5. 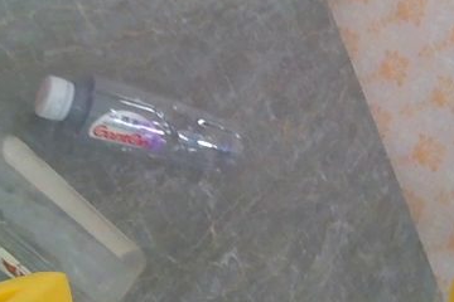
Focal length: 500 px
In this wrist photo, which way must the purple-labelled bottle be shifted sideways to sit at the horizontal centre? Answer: right
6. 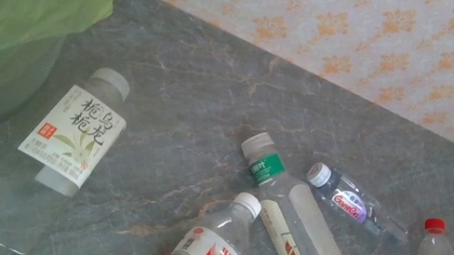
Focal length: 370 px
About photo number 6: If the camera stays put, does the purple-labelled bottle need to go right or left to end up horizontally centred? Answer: left
